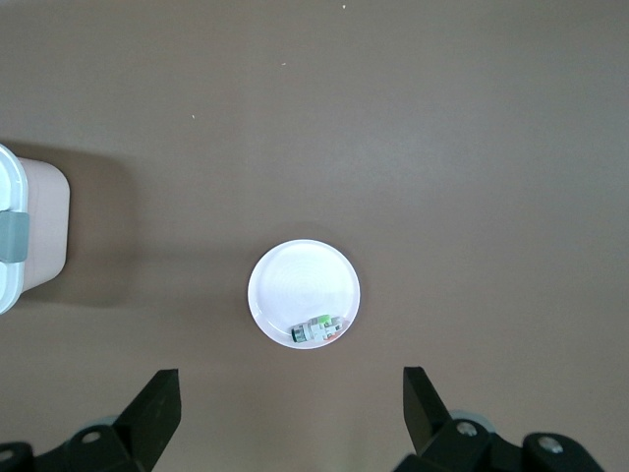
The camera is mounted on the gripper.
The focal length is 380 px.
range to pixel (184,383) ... 66.0 cm
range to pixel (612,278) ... 63.6 cm
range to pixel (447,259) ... 63.5 cm
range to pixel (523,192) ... 62.2 cm
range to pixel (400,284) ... 64.0 cm
